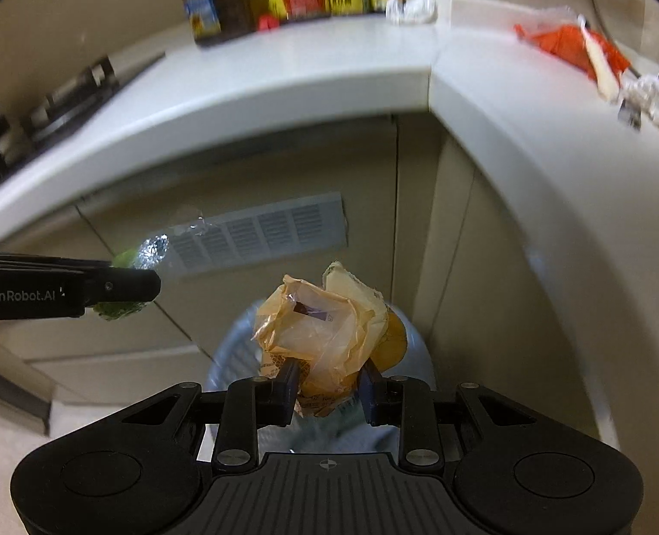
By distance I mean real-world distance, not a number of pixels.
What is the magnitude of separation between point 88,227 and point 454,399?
15.54 inches

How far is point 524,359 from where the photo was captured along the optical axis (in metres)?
0.180

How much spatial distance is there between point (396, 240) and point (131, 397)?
31.62 inches

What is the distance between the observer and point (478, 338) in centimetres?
26.5

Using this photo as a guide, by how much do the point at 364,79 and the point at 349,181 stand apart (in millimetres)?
117

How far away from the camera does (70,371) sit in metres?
0.576

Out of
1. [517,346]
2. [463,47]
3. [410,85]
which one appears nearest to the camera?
[517,346]

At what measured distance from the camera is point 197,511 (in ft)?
0.125

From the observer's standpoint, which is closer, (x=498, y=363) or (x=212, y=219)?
(x=498, y=363)

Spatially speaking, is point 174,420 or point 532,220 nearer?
point 174,420

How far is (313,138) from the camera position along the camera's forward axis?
0.895 ft

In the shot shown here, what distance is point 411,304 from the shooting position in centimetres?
50.6

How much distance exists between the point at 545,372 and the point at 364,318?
13.1 centimetres

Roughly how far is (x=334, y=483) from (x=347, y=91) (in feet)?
0.815

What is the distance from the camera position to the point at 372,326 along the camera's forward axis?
11.4 cm

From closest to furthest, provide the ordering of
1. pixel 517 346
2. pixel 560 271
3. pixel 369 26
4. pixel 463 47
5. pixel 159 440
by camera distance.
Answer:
pixel 159 440, pixel 560 271, pixel 517 346, pixel 463 47, pixel 369 26

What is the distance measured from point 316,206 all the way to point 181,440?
29.6 cm

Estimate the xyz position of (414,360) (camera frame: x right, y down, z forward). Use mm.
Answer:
(87, 94, 309)

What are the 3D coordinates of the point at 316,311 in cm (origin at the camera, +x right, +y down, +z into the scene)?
(-0.5, 1.8, 12.8)

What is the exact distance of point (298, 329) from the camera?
0.126m

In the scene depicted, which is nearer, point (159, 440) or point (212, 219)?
point (159, 440)

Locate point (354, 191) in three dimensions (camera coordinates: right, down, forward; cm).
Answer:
(2.6, -7.9, 32.8)

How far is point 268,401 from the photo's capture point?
3.49 inches
